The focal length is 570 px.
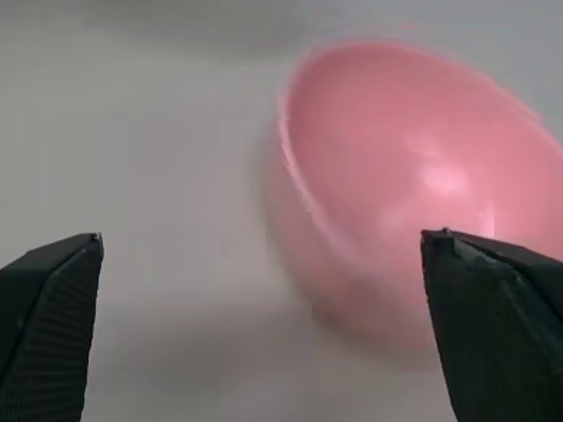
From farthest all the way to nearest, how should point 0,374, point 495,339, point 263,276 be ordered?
point 263,276
point 495,339
point 0,374

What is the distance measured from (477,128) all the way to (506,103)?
1.5cm

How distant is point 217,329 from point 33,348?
0.127 m

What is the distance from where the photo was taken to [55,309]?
7.4cm

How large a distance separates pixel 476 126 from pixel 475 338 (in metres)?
0.193

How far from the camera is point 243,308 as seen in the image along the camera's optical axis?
20.2cm

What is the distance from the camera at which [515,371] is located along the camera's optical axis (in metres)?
0.075

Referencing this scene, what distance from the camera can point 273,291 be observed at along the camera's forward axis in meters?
0.212

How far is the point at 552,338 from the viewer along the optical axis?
0.070 m

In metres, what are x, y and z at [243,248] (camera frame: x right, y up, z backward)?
(-0.015, -0.014, -0.218)

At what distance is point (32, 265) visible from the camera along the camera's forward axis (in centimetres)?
7.7

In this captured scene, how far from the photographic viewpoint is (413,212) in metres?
0.253

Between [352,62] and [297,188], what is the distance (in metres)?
0.077

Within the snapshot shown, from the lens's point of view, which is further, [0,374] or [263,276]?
[263,276]

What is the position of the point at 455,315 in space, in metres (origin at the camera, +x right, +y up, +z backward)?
(0.027, -0.016, -0.092)

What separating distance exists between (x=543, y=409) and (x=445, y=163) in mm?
206

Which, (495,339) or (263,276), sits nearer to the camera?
(495,339)

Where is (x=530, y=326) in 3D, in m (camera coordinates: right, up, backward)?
(0.030, -0.014, -0.072)

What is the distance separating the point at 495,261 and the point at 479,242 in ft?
0.033

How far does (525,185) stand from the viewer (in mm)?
257

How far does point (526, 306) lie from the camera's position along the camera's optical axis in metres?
0.074

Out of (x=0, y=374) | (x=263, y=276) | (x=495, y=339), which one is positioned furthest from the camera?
(x=263, y=276)
